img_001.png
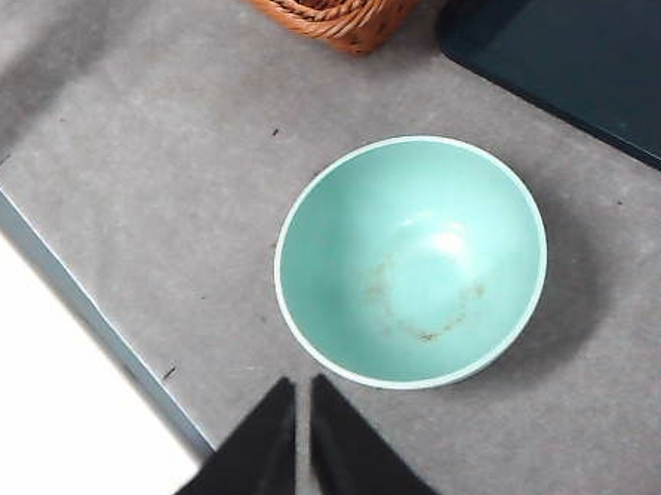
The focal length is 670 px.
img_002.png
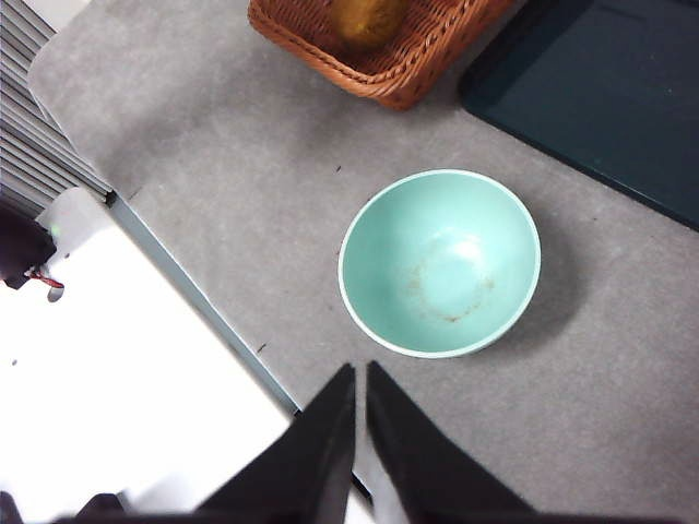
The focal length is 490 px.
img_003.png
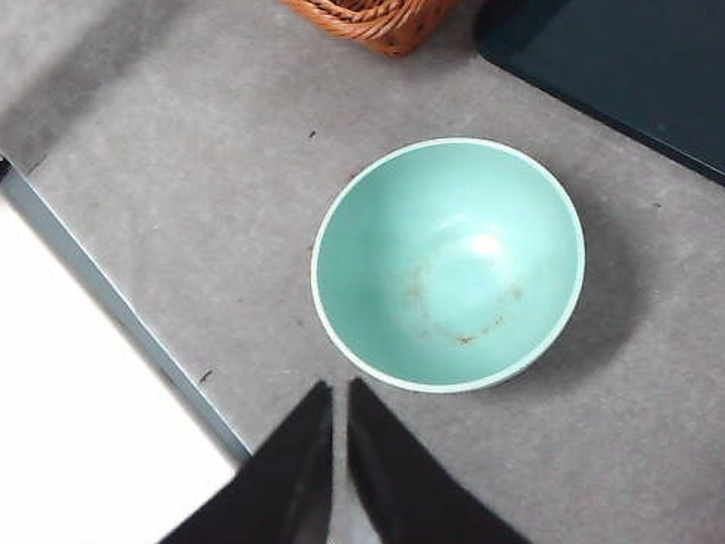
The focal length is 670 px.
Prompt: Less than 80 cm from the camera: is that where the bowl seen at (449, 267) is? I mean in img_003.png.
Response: yes

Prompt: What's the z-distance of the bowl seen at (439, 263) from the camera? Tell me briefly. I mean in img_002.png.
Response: Roughly 34.5 cm from the viewpoint.

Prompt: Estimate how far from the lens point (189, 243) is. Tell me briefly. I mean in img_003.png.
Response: About 40.7 cm from the camera.

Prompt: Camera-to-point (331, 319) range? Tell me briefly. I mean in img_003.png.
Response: 30.4 cm.

